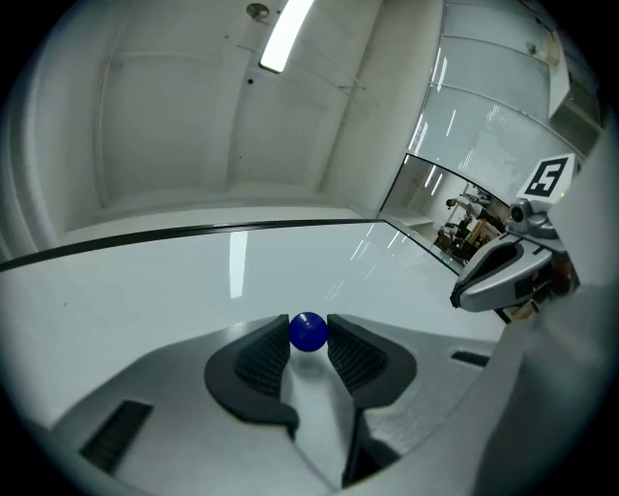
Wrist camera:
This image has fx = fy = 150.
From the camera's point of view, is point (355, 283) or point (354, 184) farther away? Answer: Point (354, 184).
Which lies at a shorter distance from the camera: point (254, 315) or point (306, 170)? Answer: Point (254, 315).
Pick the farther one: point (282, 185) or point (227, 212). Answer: Point (282, 185).
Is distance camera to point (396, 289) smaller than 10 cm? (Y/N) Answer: N.
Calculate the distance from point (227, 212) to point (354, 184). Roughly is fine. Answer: 211 cm.
